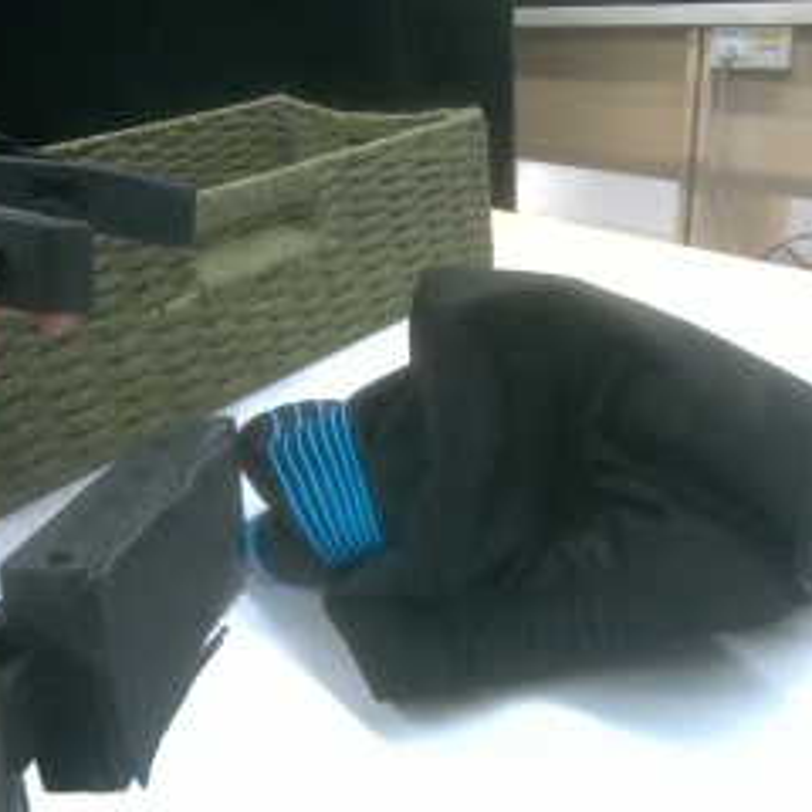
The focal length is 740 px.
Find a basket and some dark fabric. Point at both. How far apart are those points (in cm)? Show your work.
Basket: pixel (340, 204), depth ≈ 45.3 cm
Dark fabric: pixel (590, 448), depth ≈ 24.7 cm
Offset across the image ≈ 18.0 cm
Depth offset = 45.3 - 24.7 = 20.6 cm
Total distance = sqrt(offset across the image^2 + depth offset^2) = sqrt(18.0^2 + 20.6^2) = 27.4 cm
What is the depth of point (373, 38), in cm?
107.1
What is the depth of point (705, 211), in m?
1.891
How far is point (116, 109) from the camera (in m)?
0.857
